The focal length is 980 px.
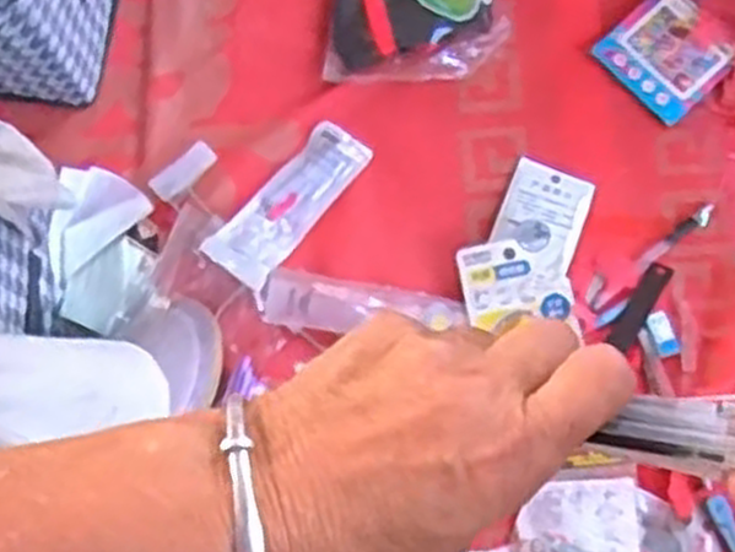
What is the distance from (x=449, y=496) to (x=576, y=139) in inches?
22.64

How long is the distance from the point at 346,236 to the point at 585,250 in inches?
7.50

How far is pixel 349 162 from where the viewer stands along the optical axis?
788 millimetres

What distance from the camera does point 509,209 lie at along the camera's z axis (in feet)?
2.57

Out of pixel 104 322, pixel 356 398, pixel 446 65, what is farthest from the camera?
pixel 446 65

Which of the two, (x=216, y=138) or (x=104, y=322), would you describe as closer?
(x=104, y=322)

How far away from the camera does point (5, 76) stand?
763mm

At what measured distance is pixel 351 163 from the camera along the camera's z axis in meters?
0.79

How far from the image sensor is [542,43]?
2.653ft

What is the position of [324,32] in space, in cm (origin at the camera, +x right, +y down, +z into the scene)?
(-3.6, -20.3, 81.2)

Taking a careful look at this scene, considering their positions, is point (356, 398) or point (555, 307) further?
point (555, 307)

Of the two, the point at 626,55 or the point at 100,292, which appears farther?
the point at 626,55

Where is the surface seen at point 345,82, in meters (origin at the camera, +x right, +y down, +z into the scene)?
(-0.018, -0.157, 0.794)

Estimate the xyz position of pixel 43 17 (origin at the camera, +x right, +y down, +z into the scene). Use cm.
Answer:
(-22.3, -17.8, 67.9)

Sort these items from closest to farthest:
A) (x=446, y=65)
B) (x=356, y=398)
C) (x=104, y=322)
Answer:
(x=356, y=398), (x=104, y=322), (x=446, y=65)

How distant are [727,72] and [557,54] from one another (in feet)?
0.46

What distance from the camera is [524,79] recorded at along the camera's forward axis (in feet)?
2.65

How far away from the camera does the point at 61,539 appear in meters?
0.26

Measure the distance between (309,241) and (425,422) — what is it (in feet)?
1.69

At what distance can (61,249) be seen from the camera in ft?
2.41

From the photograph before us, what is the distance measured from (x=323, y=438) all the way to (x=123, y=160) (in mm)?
568

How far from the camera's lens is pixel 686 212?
77.2 cm

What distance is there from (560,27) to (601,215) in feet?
0.54
